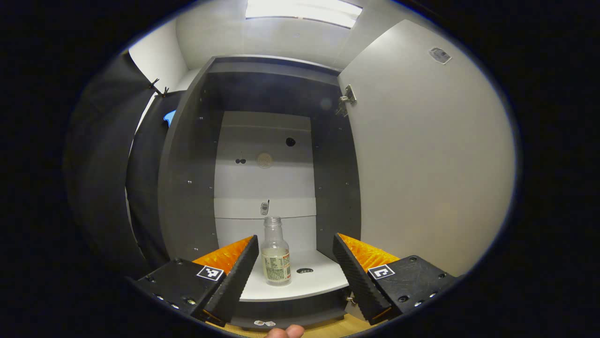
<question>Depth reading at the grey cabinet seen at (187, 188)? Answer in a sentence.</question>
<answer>The grey cabinet seen at (187, 188) lies at roughly 0.23 m from the camera.</answer>
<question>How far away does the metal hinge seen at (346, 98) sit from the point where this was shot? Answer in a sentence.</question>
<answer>The camera is separated from the metal hinge seen at (346, 98) by 0.30 m.</answer>
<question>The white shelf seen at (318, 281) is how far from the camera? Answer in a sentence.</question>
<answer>Judging by eye, the white shelf seen at (318, 281) is 0.25 m from the camera.</answer>
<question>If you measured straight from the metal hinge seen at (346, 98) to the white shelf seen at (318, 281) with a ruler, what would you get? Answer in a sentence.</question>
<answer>Measured point to point, the metal hinge seen at (346, 98) and the white shelf seen at (318, 281) are 0.48 m apart.</answer>
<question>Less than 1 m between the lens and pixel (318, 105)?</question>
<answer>yes</answer>
